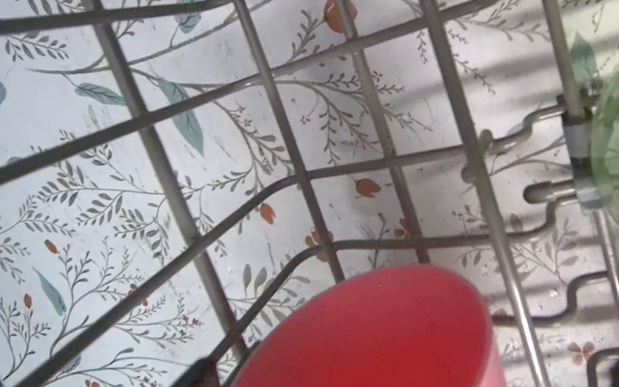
Identify whichever of the spot at column 33, row 239 and the spot at column 443, row 236 lies farther from the camera. Answer in a sentence.
As for the spot at column 33, row 239 and the spot at column 443, row 236, the farther away is the spot at column 33, row 239.
Identify whichever of the spot at column 4, row 127 and the spot at column 398, row 41 lies farther from the camera. Answer in a sentence.
As for the spot at column 4, row 127 and the spot at column 398, row 41, the farther away is the spot at column 4, row 127.
Identify whichever of the spot at column 522, row 159 and the spot at column 289, row 32 lies farther from the camera. Answer in a sentence.
As for the spot at column 522, row 159 and the spot at column 289, row 32, the farther away is the spot at column 289, row 32.
So how far away from us is the spot at column 299, row 85 in this picture? Answer in mm. A rough figure will do. Answer in a sentence.
The spot at column 299, row 85 is at a depth of 215 mm.
Judging from the image, how far is the spot at column 289, row 32 from the spot at column 398, row 41? Answer in mm. A rough figure will do. Answer in a sentence.
In the real scene, the spot at column 289, row 32 and the spot at column 398, row 41 are separated by 50 mm, point to point.
how far is it the spot at column 4, row 127 to the spot at column 522, row 159
Answer in mm. A rough figure will do. Answer in a sentence.
distance from the spot at column 4, row 127 to the spot at column 522, row 159 is roughly 290 mm
I'd like to know the distance between the spot at column 443, row 236 and the spot at column 299, row 85. Answer in mm. A rough figure will do. Answer in a sentence.
Measured in 3D, the distance from the spot at column 443, row 236 to the spot at column 299, row 85 is 92 mm.
